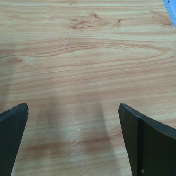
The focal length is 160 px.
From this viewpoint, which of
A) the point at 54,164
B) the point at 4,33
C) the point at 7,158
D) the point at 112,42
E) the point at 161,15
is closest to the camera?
the point at 7,158

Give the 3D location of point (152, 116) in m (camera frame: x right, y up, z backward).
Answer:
(0.086, -0.038, -0.213)

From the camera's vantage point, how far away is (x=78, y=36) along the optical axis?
23.3 centimetres

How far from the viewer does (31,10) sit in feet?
0.763

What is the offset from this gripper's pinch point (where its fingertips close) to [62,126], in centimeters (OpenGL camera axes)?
(-1.5, -2.6, -3.4)

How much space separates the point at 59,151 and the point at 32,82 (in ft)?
0.289

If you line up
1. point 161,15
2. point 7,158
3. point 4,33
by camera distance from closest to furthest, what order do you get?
point 7,158, point 4,33, point 161,15

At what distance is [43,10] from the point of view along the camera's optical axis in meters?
0.237

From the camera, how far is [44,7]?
239 millimetres

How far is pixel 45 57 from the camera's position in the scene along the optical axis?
0.209m

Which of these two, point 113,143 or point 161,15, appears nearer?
point 113,143

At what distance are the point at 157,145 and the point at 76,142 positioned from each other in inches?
4.57

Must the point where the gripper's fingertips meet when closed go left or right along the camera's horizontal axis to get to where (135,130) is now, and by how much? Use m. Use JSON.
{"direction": "right", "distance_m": 0.047}

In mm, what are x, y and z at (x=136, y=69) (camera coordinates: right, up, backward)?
(70, 27, -234)

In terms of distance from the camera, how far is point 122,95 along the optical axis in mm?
214

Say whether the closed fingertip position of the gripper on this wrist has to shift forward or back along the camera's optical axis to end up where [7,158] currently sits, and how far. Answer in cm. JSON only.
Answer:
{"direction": "back", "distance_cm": 4.2}

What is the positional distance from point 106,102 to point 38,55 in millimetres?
109

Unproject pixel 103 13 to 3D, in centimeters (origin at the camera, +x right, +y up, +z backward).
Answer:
(2.5, 12.4, -26.1)

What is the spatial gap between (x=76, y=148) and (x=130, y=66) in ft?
0.453

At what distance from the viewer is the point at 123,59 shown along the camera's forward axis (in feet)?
0.773

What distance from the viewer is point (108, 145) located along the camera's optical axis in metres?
0.186

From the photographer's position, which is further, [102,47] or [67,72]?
[102,47]

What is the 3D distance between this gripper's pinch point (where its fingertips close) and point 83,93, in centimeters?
5.6

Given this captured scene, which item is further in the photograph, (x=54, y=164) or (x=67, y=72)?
(x=67, y=72)

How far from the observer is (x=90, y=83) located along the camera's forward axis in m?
0.210

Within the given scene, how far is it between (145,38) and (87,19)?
0.326 feet

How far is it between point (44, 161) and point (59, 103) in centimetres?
6.6
